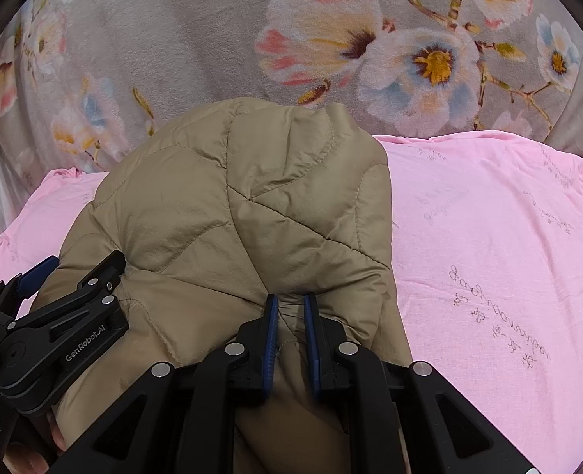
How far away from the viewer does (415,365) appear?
64mm

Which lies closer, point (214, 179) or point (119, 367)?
point (119, 367)

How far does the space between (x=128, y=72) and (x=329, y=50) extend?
0.318m

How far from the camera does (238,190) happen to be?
0.133m

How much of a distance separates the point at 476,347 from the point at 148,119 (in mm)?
517

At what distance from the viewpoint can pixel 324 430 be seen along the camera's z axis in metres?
0.067

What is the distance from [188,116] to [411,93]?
1.042 feet

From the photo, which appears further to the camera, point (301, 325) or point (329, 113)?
point (329, 113)

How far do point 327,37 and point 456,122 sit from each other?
25.5cm

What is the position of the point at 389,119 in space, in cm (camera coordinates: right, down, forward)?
(15.7, -19.0, 33.3)

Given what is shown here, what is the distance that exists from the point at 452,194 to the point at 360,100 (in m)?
0.198

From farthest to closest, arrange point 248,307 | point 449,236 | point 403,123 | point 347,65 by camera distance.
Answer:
point 403,123 > point 347,65 > point 449,236 > point 248,307

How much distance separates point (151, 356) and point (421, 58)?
42.8 cm

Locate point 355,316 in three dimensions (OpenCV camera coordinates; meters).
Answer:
(0.029, 0.036, 0.104)

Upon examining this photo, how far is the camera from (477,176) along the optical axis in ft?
0.833

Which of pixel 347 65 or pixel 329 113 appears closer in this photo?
pixel 329 113

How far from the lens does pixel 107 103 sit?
295 millimetres

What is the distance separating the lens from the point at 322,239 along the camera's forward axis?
117 mm

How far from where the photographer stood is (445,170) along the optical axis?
0.264 meters

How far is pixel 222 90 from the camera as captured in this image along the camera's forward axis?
12.11 inches

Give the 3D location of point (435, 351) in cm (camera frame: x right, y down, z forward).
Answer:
(9.1, 7.2, 12.0)

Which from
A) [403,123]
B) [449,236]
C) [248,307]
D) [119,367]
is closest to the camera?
[119,367]

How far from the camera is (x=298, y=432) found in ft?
0.217
